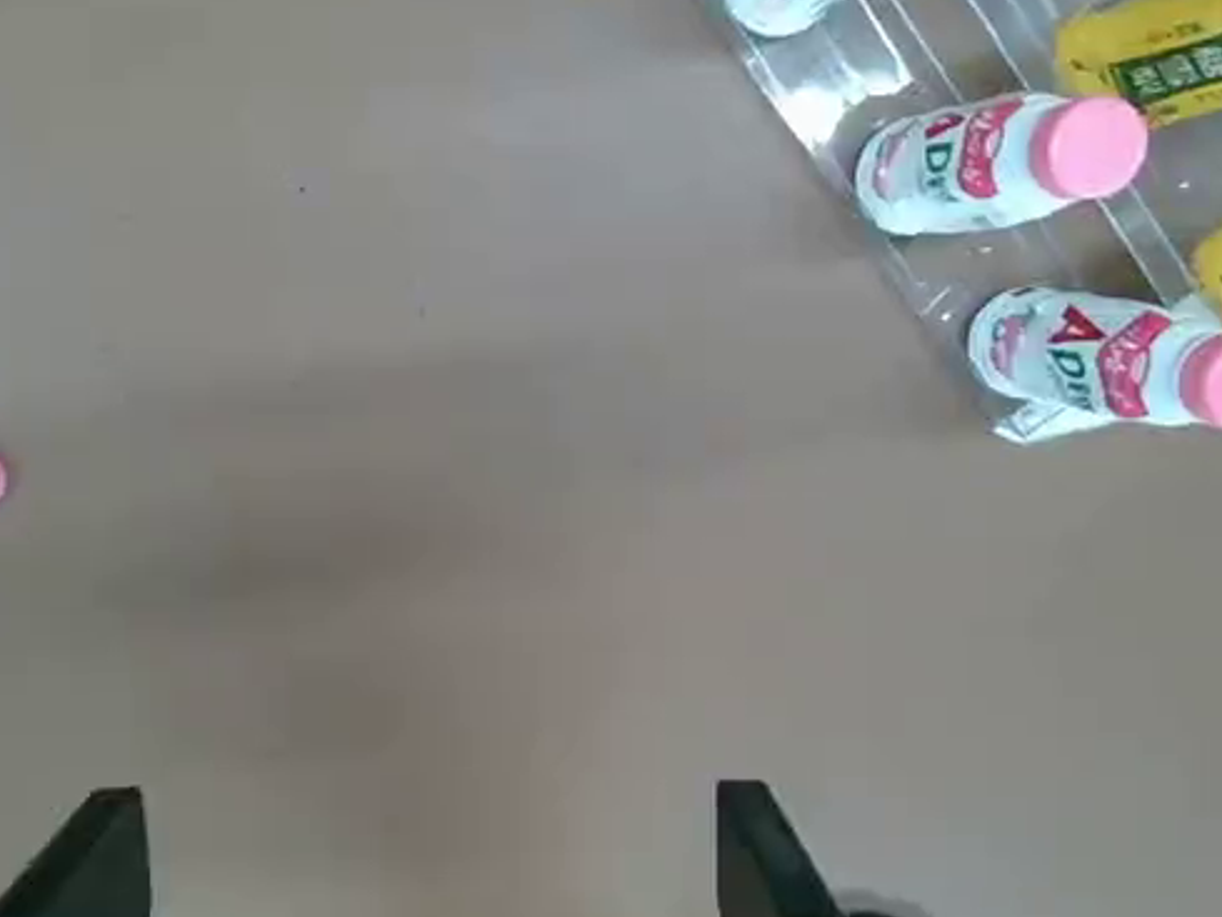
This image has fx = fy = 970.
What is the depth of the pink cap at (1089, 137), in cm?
36.9
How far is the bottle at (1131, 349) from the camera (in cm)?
46.0
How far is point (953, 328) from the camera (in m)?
0.588
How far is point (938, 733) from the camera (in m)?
0.648
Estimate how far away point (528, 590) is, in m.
0.634
